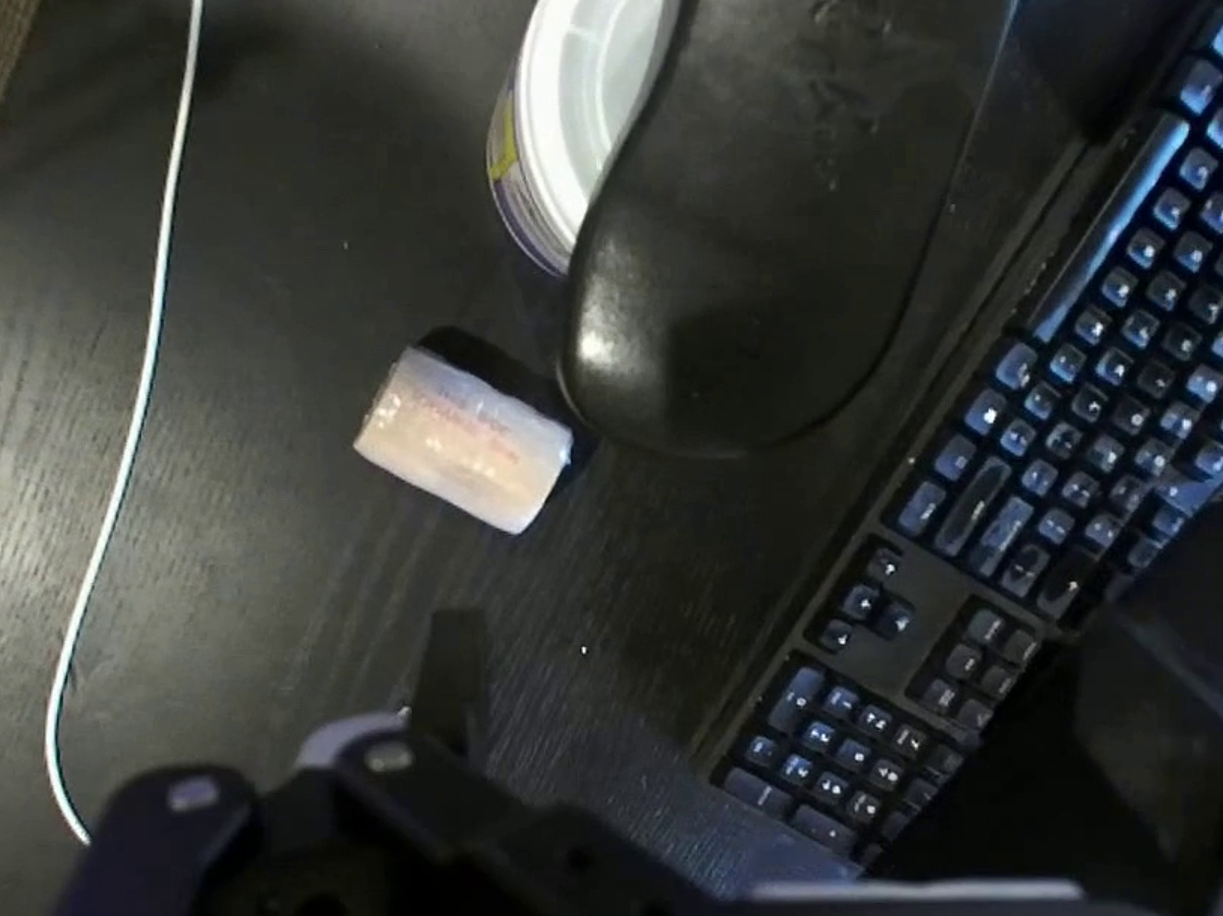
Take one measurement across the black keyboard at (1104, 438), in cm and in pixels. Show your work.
True size ≈ 12.7 cm
Endpoints: (971, 330), (1195, 512)
Size in pixels = √((1195 - 971)² + (512 - 330)²) = 289 px
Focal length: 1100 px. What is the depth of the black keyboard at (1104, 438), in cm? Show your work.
Distance from the camera = focal length × true size / size in pixels = 1100 × 12.7 / 289 = 48.3 cm
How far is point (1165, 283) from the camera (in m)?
0.465
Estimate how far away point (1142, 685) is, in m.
0.145
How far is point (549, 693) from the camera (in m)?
0.514
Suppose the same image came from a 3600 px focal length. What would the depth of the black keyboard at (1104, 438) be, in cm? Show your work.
Distance from the camera = focal length × true size / size in pixels = 3600 × 12.7 / 289 = 158.2 cm
